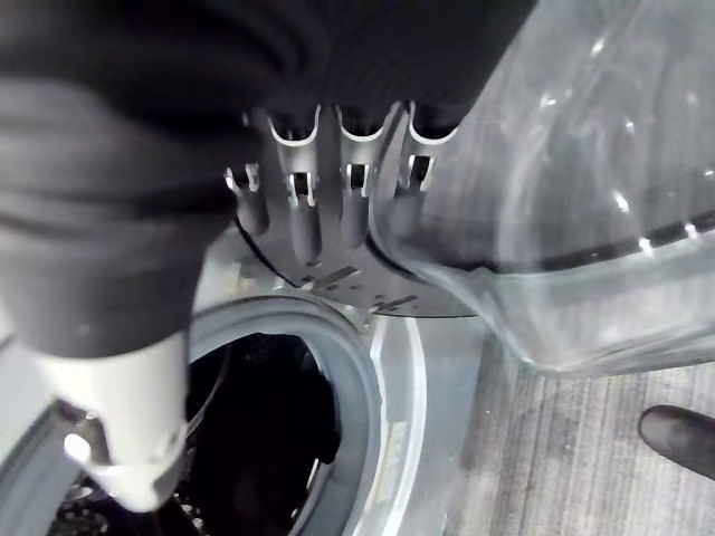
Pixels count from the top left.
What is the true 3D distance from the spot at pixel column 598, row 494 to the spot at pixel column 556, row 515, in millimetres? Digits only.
73

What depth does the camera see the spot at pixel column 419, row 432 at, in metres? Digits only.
0.443

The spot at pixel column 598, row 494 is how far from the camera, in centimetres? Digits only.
51.9

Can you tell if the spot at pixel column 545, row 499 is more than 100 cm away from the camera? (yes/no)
No

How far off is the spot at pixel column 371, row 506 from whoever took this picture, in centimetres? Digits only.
43.0

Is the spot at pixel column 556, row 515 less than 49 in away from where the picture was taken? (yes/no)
Yes

